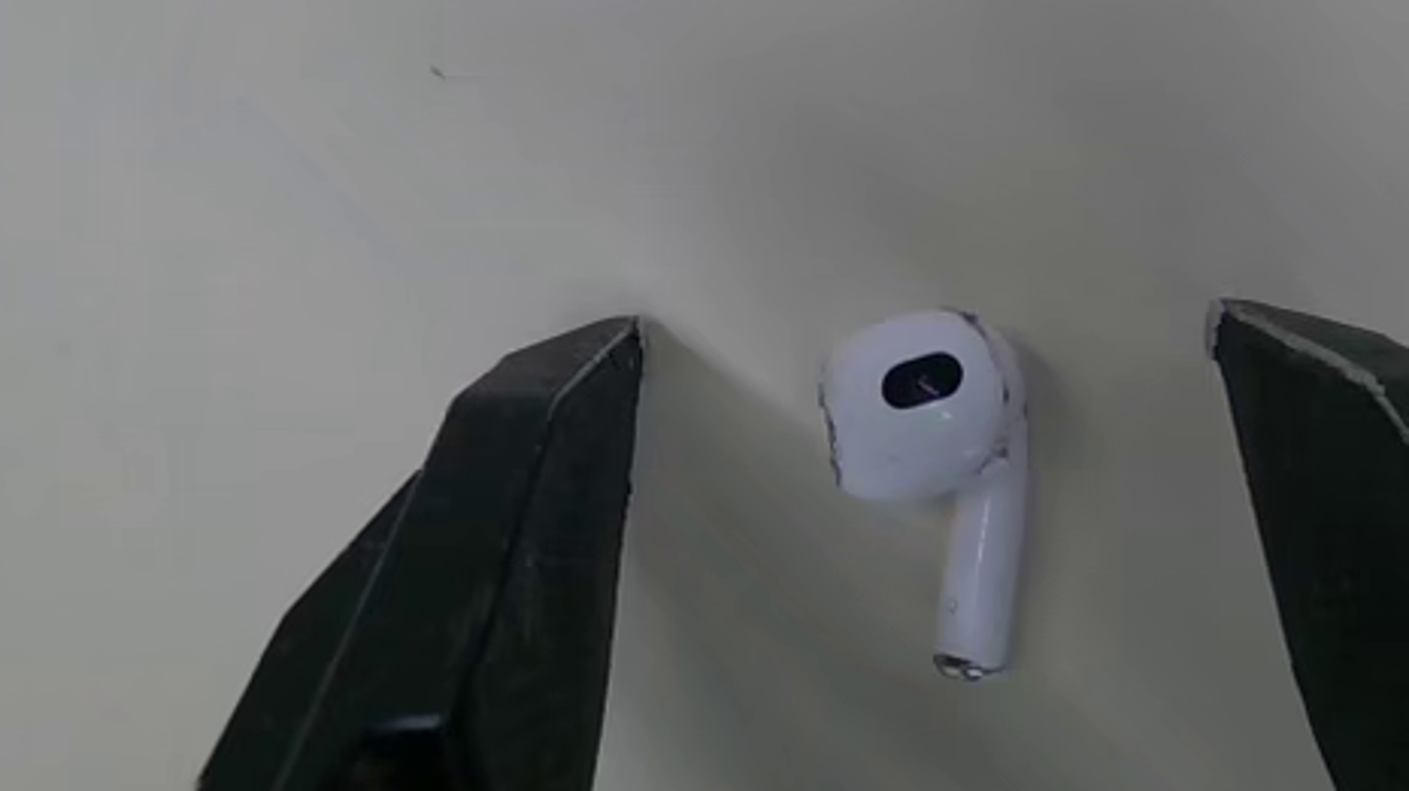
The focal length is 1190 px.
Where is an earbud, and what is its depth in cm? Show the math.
Position in the image: (925, 401)
Edges: (908, 317), (977, 680)
Span in the image = sqrt((977 - 908)^2 + (680 - 317)^2) = 369 px
Real span ≈ 3.1 cm
Depth = focal length * real span / span in the image = 1190 * 3.1 / 369 = 10.0 cm
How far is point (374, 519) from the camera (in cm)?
7.0
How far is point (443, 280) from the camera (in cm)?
10.2
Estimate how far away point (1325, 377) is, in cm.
8.1
